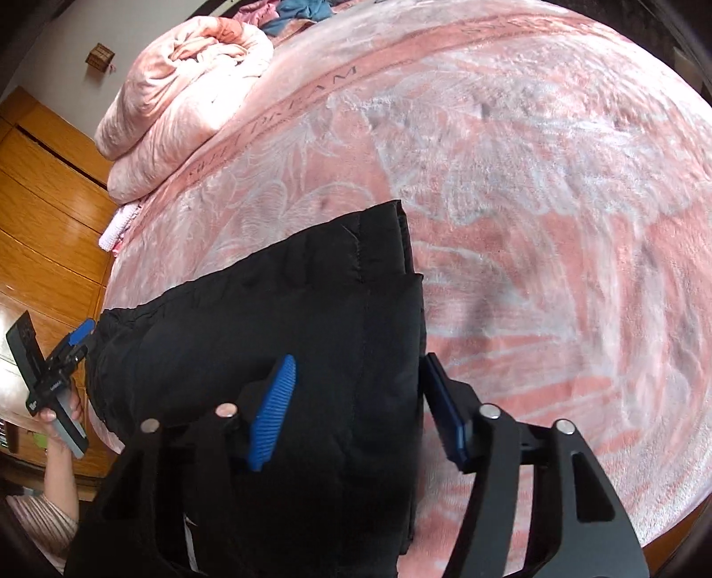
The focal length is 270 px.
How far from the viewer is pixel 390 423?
0.340ft

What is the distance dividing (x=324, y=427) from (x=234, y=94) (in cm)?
78.3

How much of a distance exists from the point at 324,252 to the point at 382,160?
94mm

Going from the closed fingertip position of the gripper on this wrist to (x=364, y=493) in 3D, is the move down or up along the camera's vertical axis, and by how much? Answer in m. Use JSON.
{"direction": "down", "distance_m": 0.046}

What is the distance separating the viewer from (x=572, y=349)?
96 millimetres

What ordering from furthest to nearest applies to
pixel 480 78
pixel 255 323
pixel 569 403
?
pixel 480 78, pixel 255 323, pixel 569 403

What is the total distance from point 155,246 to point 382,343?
523 mm

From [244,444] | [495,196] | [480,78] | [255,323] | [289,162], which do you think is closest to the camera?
[244,444]

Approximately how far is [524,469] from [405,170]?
7.72 inches

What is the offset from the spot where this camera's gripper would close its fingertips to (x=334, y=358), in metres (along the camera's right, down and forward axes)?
(-0.013, -0.005, 0.000)

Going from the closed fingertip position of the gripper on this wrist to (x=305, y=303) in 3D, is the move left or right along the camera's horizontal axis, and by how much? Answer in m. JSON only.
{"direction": "left", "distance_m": 0.031}

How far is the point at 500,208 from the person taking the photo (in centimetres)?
13.8

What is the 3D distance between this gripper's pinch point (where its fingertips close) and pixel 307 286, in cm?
6.1

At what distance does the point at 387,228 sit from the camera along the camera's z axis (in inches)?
6.04

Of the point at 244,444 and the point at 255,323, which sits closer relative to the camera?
the point at 244,444

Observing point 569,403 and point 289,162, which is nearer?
point 569,403

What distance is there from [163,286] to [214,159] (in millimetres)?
263

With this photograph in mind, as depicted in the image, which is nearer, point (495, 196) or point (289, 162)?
point (495, 196)

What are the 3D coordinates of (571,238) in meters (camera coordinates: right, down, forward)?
(0.113, -0.029, 0.112)

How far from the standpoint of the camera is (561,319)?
0.104 metres

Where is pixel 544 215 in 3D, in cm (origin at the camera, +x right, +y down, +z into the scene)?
(10.4, -4.3, 12.3)

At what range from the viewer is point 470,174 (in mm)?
156

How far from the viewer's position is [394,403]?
107mm

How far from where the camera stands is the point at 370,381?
0.380 feet

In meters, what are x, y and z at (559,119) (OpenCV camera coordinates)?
(0.152, -0.132, 0.134)

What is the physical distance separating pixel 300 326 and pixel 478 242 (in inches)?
4.27

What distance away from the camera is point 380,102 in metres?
0.234
